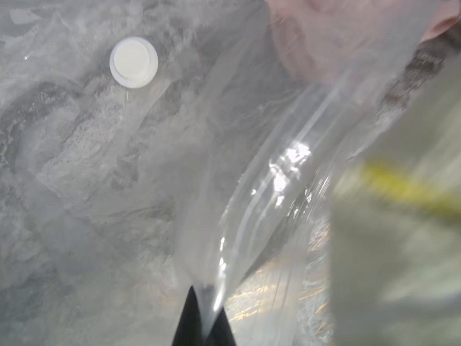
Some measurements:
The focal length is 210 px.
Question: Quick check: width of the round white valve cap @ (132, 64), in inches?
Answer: Approx. 2.2 in.

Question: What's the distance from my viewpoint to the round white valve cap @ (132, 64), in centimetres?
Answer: Approx. 24.8 cm.

